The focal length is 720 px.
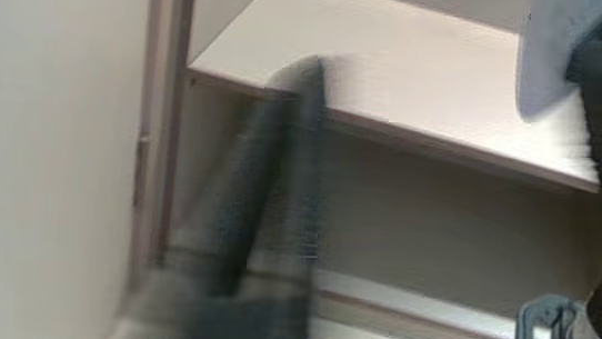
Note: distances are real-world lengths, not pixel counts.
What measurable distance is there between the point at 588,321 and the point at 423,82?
64.9 centimetres

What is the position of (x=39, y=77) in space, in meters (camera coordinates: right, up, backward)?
(-0.231, 0.084, -0.667)

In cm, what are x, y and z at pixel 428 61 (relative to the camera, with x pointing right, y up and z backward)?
(21.5, 18.5, -120.5)

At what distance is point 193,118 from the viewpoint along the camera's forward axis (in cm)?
111.9

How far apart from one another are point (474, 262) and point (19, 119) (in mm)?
899

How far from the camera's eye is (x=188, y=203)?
1.220m

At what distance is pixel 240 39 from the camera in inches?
44.69

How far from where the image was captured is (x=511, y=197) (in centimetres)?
149.7

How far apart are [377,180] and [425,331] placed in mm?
344

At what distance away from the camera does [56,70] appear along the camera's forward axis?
0.703 metres

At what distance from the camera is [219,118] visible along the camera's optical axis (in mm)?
1260

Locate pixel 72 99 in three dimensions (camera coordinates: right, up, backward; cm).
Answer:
(-23.0, 7.3, -75.9)

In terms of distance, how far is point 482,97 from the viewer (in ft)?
3.740

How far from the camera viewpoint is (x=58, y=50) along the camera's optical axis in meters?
0.690

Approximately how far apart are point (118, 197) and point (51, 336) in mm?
204

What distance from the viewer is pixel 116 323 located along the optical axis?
1.187 m
